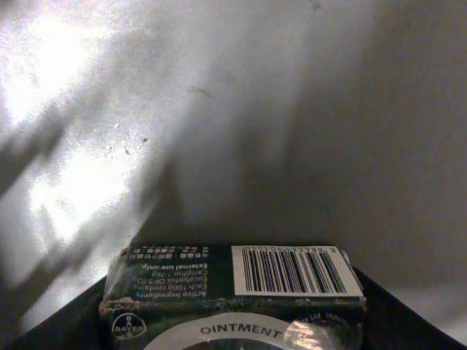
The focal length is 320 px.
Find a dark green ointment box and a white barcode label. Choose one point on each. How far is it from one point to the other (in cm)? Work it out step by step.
Dark green ointment box: pixel (197, 297), depth ≈ 6.7 cm
White barcode label: pixel (290, 271), depth ≈ 7.5 cm
Difference in the image plane ≈ 2.1 cm
Depth difference = 7.5 - 6.7 = 0.8 cm
Distance = sqrt(difference in the image plane^2 + depth difference^2) = sqrt(2.1^2 + 0.8^2) = 2.2 cm
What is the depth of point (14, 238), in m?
0.086
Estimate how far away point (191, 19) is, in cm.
6.9
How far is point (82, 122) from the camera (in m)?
0.076
